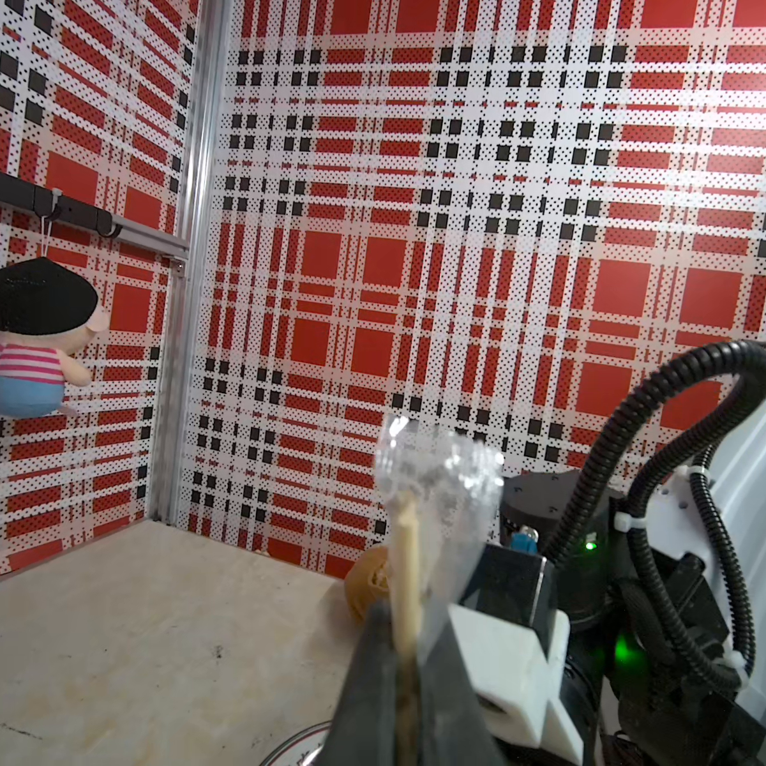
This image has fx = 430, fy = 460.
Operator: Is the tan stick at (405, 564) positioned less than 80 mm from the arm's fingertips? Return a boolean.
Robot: true
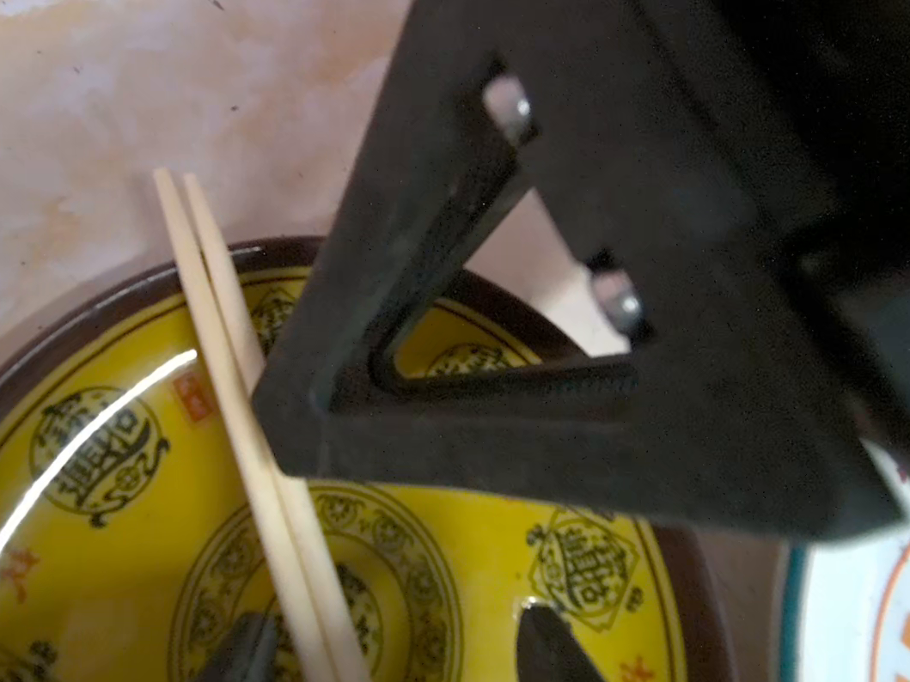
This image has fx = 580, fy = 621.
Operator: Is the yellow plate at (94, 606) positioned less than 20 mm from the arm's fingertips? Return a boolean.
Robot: false
